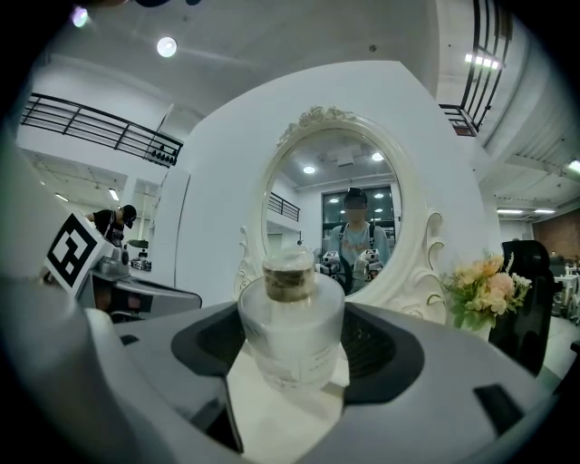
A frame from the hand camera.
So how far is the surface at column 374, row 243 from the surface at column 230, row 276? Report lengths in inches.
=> 22.1 in.
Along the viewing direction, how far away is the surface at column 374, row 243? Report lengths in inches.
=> 12.4 in.
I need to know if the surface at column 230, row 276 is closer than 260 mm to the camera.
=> Nope.
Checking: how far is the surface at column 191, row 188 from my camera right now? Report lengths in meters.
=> 1.161 m.
